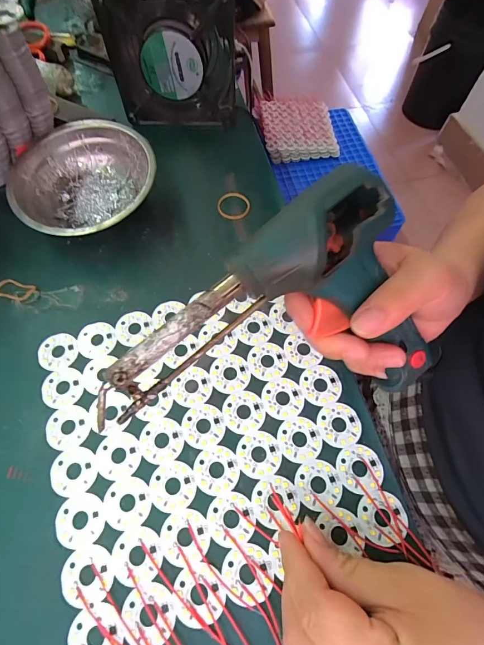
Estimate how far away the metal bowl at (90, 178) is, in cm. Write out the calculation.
Endpoints: (7, 178), (154, 178)
Actual span ~ 13.6 cm
Span in pixels = 154 - 7 = 147 px
Focal length ~ 340 px
Depth = focal length * actual span / span in pixels = 340 * 13.6 / 147 = 31.5 cm
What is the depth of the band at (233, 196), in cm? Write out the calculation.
Endpoints: (216, 206), (251, 206)
Actual span ~ 3.4 cm
Span in pixels = 251 - 216 = 35 px
Depth = focal length * actual span / span in pixels = 340 * 3.4 / 35 = 33.0 cm
